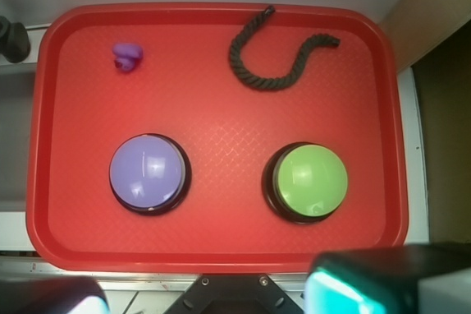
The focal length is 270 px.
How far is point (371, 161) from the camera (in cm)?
30.2
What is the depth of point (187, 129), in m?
0.30
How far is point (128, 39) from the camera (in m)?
0.31
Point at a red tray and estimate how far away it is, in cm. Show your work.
Position in the image: (215, 243)
Edge pixels: (31, 138), (401, 138)
Apparent size = 401 - 31 = 370 px
Physical size ≈ 40.6 cm
Distance from the camera = focal length * physical size / apparent size = 270 * 40.6 / 370 = 29.6 cm
